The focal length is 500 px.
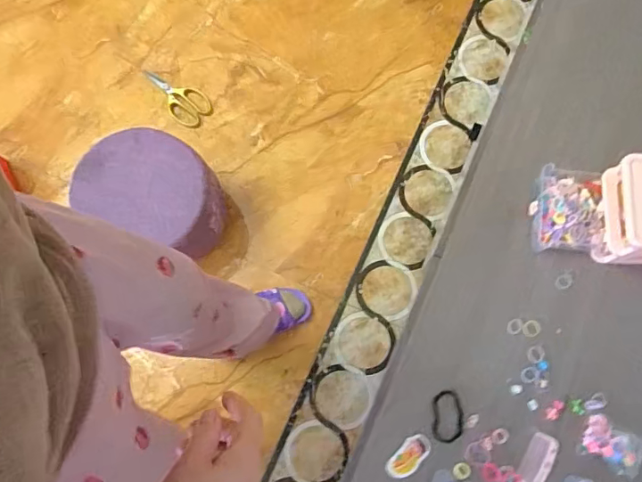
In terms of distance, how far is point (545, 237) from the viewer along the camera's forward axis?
705mm

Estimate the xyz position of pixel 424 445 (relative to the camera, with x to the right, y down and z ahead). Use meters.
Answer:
(0.145, 0.285, 0.674)

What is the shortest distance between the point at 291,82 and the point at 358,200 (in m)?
0.36

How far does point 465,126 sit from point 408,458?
2.885ft

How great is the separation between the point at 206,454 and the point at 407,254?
87.5 cm

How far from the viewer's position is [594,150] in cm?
76.7

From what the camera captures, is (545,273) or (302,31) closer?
(545,273)

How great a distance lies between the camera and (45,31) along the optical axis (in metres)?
1.40

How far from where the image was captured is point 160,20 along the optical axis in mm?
1392

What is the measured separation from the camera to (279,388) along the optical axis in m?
1.14

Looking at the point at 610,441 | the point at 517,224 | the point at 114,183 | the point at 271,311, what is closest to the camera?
the point at 610,441

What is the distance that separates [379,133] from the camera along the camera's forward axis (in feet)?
4.21

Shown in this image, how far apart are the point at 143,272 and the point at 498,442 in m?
0.53

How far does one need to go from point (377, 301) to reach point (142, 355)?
0.56 m

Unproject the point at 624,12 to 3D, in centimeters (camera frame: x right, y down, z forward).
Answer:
(53.7, -40.4, 86.4)

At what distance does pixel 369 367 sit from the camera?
1146mm

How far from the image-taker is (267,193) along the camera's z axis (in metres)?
1.26

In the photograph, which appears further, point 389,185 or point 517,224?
point 389,185

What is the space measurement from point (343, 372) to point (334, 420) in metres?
0.11

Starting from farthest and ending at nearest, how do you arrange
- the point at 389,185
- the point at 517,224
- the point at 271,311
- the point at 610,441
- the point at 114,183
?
the point at 389,185 → the point at 271,311 → the point at 114,183 → the point at 517,224 → the point at 610,441

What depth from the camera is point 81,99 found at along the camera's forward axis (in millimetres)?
1354

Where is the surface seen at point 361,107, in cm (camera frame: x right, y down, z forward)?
(10.7, -34.4, 130.0)

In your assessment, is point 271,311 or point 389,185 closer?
point 271,311
